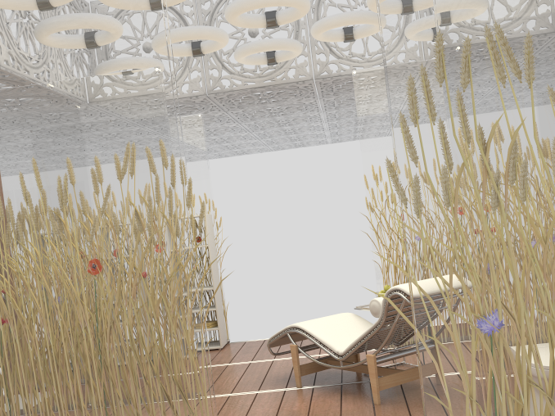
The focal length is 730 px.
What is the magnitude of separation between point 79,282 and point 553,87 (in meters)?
2.15

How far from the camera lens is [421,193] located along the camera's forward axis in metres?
1.78

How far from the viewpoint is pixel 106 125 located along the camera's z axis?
10.3 feet

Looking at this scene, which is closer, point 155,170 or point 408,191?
point 408,191

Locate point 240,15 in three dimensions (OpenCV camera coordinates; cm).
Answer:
(-31, -161, 618)

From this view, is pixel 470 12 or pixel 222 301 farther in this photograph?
pixel 222 301

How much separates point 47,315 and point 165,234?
0.64m

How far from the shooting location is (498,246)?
176 cm

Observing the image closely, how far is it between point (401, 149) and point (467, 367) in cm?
56

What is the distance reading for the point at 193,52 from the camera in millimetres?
7057

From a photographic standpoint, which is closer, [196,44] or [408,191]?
[408,191]

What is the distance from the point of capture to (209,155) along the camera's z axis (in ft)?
48.4

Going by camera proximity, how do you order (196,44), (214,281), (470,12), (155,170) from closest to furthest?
(470,12), (155,170), (196,44), (214,281)

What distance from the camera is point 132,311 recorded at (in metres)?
3.12

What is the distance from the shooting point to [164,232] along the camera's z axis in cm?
311

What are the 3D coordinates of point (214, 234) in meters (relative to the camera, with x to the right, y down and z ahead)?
(-0.70, 0.30, 8.15)

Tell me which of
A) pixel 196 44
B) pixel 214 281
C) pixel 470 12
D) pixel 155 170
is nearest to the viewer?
pixel 470 12

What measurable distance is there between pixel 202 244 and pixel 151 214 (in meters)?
5.07

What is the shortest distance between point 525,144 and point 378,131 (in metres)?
5.04

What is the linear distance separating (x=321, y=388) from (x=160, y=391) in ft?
8.54

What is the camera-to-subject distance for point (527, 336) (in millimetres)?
1748

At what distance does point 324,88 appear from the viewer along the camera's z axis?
8.60m

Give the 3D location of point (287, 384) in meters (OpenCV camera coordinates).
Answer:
(0.08, 1.44, 5.85)
